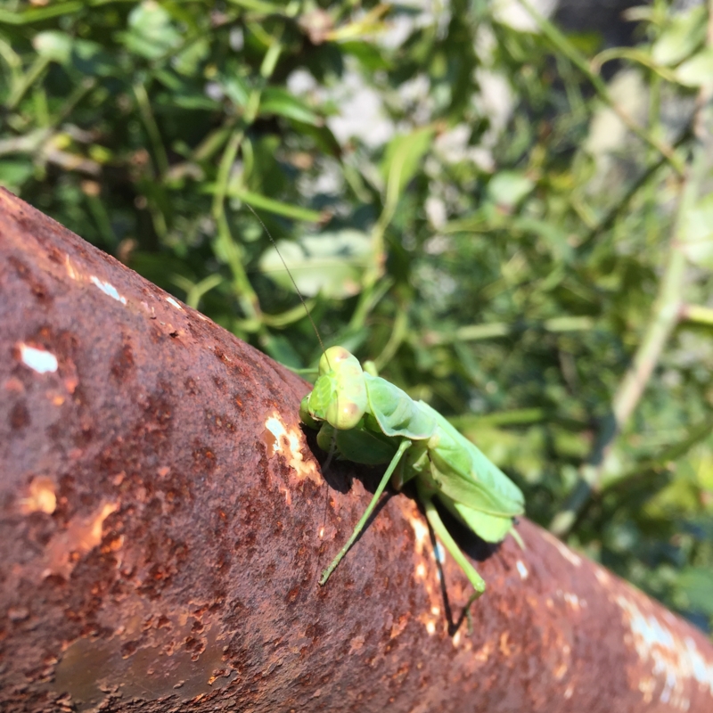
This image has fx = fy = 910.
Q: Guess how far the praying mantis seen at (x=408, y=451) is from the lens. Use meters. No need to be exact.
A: 0.17
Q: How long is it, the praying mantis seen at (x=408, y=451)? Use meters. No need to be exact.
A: 0.08
